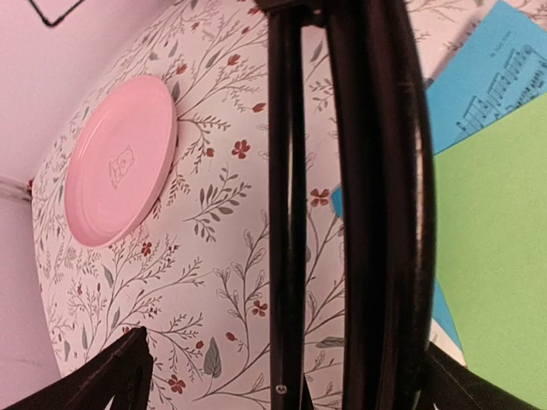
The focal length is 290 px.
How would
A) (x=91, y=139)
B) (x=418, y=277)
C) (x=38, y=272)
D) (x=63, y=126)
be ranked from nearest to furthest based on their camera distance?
(x=418, y=277)
(x=91, y=139)
(x=38, y=272)
(x=63, y=126)

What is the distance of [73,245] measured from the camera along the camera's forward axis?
318 mm

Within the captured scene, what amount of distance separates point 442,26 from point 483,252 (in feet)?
0.592

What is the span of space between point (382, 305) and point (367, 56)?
0.064 metres

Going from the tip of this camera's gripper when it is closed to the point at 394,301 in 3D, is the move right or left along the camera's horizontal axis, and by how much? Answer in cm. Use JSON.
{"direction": "right", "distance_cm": 3.0}

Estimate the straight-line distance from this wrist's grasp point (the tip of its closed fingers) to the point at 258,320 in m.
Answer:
0.103

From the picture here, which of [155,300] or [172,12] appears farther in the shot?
[172,12]

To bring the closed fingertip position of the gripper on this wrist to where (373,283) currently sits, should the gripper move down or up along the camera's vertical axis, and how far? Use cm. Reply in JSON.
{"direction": "up", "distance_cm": 3.1}

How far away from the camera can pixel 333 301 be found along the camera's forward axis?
0.569 ft

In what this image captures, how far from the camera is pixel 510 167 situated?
13.8cm

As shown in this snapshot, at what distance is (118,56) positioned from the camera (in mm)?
397

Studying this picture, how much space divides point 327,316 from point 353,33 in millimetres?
159

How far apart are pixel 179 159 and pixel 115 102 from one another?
0.145 metres

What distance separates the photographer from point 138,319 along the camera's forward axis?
239 mm

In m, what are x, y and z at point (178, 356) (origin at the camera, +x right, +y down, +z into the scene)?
(-0.077, 0.130, 0.211)

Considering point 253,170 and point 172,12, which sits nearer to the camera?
point 253,170

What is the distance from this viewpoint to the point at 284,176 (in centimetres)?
7.9

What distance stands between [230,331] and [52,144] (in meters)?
0.521

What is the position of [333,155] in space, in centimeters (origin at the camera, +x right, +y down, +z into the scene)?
(4.4, -3.2, 19.8)

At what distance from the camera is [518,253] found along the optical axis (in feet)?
0.423

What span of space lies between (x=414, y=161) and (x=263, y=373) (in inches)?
7.04

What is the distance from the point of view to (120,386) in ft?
0.240

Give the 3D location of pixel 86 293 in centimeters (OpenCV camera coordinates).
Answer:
(-21.7, 10.9, 28.4)

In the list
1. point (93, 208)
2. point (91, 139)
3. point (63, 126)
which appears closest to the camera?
point (93, 208)

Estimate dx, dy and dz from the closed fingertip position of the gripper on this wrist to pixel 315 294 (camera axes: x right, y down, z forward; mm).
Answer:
(28, 8, 86)

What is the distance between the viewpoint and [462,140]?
0.510 ft
